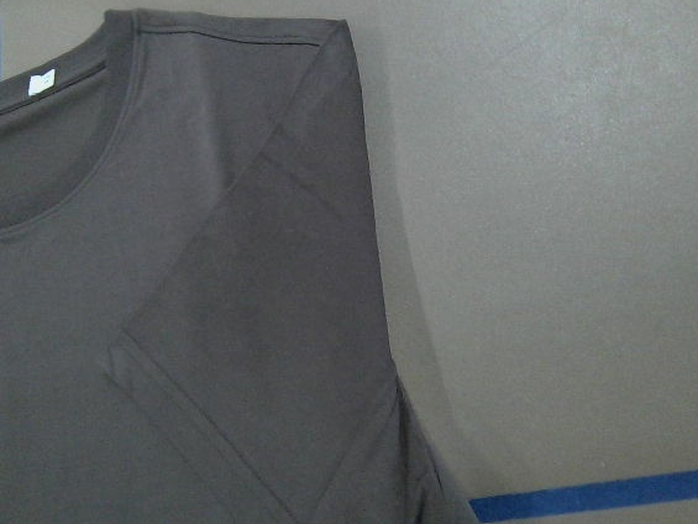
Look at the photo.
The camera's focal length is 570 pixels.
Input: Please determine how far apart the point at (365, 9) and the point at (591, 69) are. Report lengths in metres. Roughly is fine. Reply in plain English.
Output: It's about 0.11 metres.
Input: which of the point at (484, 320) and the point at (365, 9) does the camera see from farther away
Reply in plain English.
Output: The point at (365, 9), I'd say.
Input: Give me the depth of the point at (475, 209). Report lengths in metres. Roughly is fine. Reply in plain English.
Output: Its depth is about 0.25 metres.
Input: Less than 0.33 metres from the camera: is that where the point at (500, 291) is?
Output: yes
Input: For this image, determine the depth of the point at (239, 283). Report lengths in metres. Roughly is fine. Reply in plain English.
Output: 0.28 metres or so.
